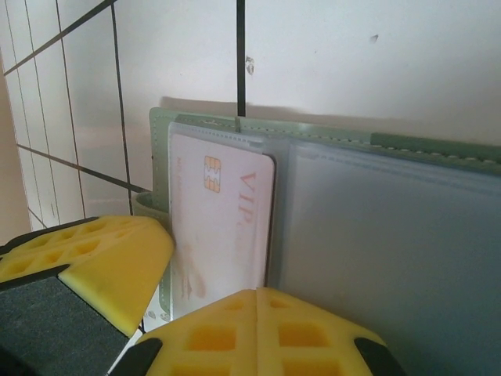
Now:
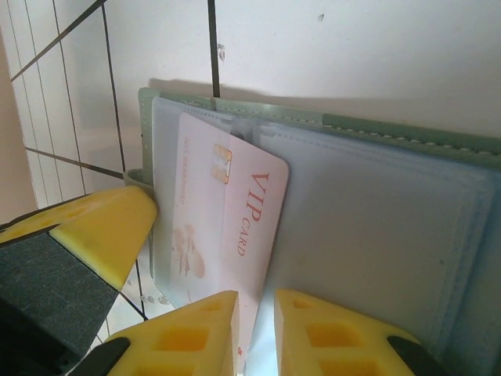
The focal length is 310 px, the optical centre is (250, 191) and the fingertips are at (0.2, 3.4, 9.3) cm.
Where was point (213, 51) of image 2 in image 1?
[240, 64]
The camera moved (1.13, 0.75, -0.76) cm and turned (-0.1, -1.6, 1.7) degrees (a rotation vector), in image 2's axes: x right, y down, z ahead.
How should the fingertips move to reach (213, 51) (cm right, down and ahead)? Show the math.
Same point in image 1: (240, 64)
Lens distortion: small
Without the rotation = (240, 64) rotated by (0.1, 1.6, -1.7) degrees = (245, 64)
Disparity in x = 245 - 213 = 32 px
Pixels from centre = 245 - 250 = -5 px
Depth = (focal length × move right - pixels from centre × move ahead) / disparity = (310 × 1.13 - (-5) × (-0.76)) / 32 = (350.3 - 3.8) / 32 = 346.5 / 32 = 10.8 cm
Right of the camera = (x - centre x) × depth / focal length = (213 - 250) × 10.8 / 310 = -1.3 cm
Down from the camera = (y - centre y) × depth / focal length = (51 - 191) × 10.8 / 310 = -4.9 cm
Offset = (right, down, depth) - fingertips = (-1.3, -4.9, 10.8) - (0.2, 3.4, 9.3) = (-1.5, -8.3, 1.5) cm
Is that point where the fingertips would close? no
